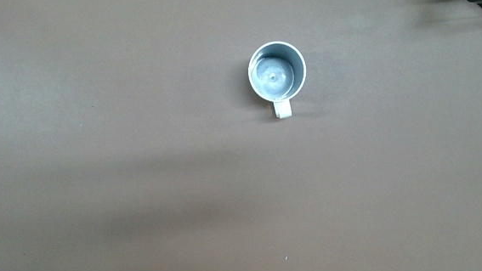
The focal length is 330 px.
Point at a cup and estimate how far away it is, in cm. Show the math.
Pixel: (277, 70)
Edges: (265, 99), (288, 43)
Size in the image = √((288 − 265)² + (99 − 43)²) = 61 px
Real size ≈ 9.3 cm
Distance from the camera = focal length × real size / size in the image = 330 × 9.3 / 61 = 50.3 cm
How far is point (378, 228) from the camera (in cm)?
60.9
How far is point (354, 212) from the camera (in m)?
0.603
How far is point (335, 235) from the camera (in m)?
0.613
